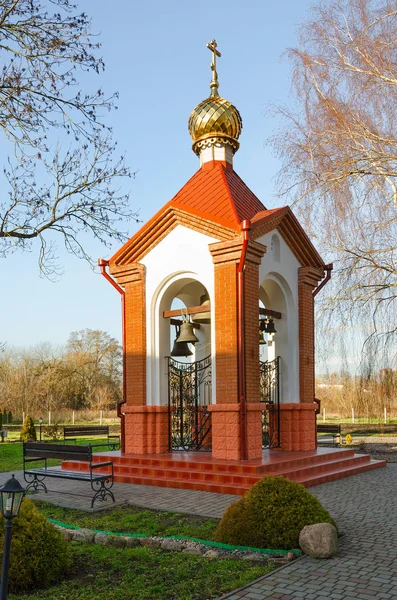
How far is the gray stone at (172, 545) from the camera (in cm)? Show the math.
Opposite edges: (161, 543), (184, 546)
Real span ≈ 23.5 cm
Span in the image = √((184 - 161)² + (546 - 543)²) = 23 px
Focal length ≈ 570 px
Distance = focal length · real span / span in the image = 570 · 23.5 / 23 = 582.4 cm
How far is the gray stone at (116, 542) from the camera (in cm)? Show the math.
Opposite edges: (108, 541), (125, 544)
Real span ≈ 16.8 cm
Span in the image = √((125 - 108)² + (544 - 541)²) = 17 px
Distance = focal length · real span / span in the image = 570 · 16.8 / 17 = 563.3 cm
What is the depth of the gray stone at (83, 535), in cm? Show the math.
Opposite edges: (73, 533), (94, 537)
Real span ≈ 22.5 cm
Span in the image = √((94 - 73)² + (537 - 533)²) = 21 px
Distance = focal length · real span / span in the image = 570 · 22.5 / 21 = 610.7 cm
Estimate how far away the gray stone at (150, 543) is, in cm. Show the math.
Opposite edges: (139, 541), (159, 544)
Real span ≈ 20.8 cm
Span in the image = √((159 - 139)² + (544 - 541)²) = 20 px
Distance = focal length · real span / span in the image = 570 · 20.8 / 20 = 592.8 cm
